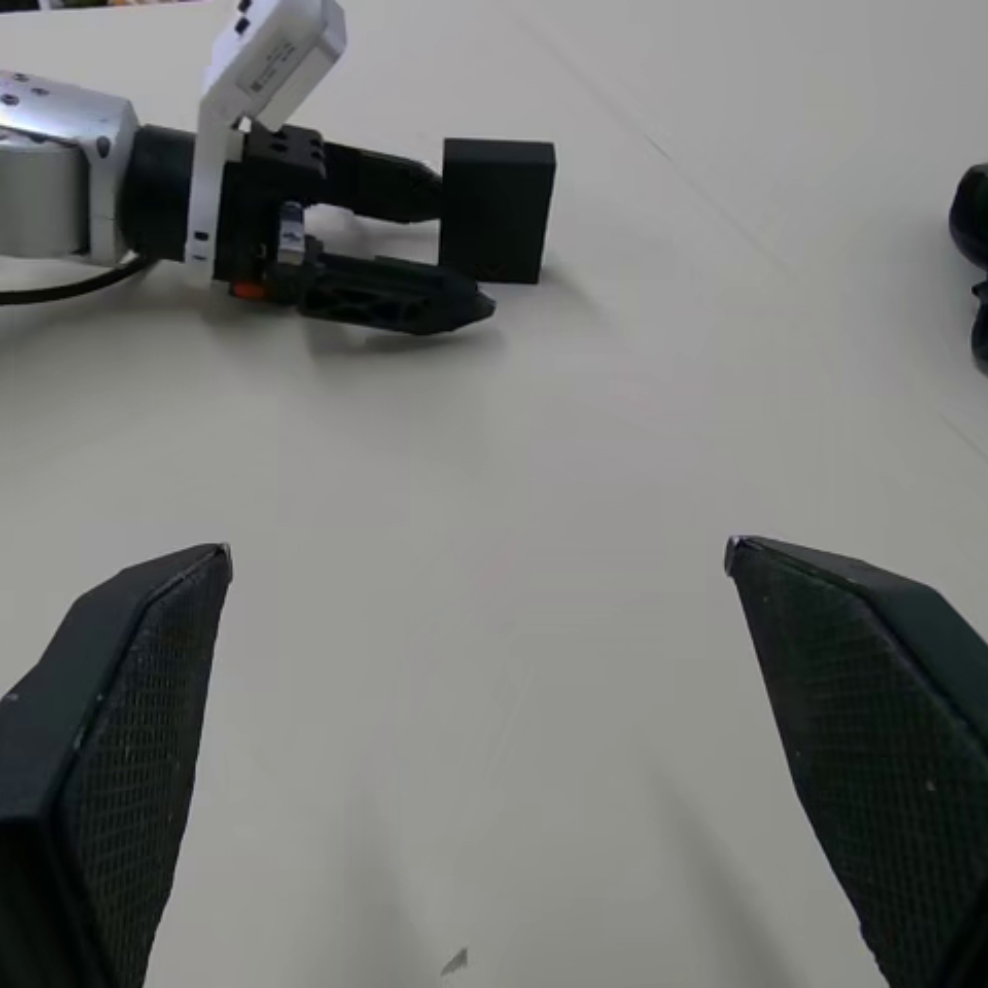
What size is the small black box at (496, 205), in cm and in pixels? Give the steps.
Real span: about 5.5 cm
Endpoints: (492, 281), (500, 140)
Span in the image = sqrt((500 - 492)^2 + (281 - 140)^2) = 141 px
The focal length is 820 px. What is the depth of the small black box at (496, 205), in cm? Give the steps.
Distance from the camera = focal length * real span / span in the image = 820 * 5.5 / 141 = 32.0 cm
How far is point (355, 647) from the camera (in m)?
0.226
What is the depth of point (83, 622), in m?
0.075
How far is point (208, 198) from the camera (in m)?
0.284
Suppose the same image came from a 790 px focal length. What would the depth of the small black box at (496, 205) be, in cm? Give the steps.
Distance from the camera = focal length * real span / span in the image = 790 * 5.5 / 141 = 30.8 cm
